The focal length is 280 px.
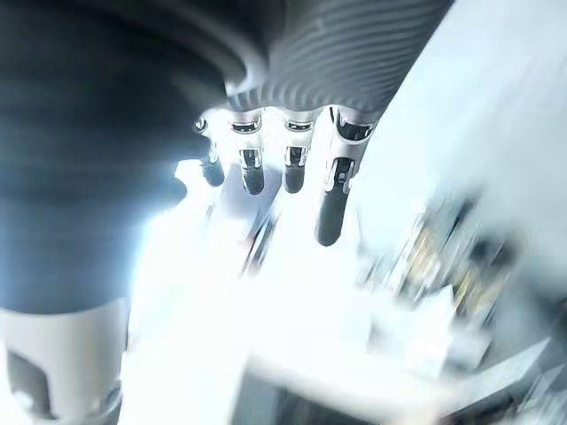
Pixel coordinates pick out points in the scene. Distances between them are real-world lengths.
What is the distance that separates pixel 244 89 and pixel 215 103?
1.6cm

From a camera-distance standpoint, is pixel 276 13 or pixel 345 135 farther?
pixel 345 135

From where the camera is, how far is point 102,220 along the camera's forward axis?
0.05 m

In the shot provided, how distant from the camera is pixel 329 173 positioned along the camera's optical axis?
0.438ft

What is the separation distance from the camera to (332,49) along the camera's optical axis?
0.217 feet

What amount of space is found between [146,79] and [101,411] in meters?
0.08

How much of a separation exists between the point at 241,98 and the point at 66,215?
0.06 metres

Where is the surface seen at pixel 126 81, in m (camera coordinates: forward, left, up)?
(0.045, 0.023, 0.024)

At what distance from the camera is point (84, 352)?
60mm

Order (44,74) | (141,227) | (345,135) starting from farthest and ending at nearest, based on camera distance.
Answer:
(345,135)
(141,227)
(44,74)

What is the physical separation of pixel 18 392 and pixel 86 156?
0.184 ft

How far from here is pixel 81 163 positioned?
1.83 inches

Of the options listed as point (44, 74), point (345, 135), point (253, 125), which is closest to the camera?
point (44, 74)

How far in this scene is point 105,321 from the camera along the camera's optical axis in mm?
61

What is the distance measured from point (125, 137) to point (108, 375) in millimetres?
57

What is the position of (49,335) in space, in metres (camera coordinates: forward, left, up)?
(0.055, 0.044, -0.021)

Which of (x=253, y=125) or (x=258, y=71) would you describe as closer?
(x=258, y=71)

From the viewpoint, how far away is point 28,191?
4.6 centimetres

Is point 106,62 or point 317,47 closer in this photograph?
point 106,62

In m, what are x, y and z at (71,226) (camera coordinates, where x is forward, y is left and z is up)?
(0.050, 0.036, 0.000)

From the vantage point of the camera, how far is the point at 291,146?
173 millimetres

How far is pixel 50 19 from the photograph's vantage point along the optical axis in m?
0.04
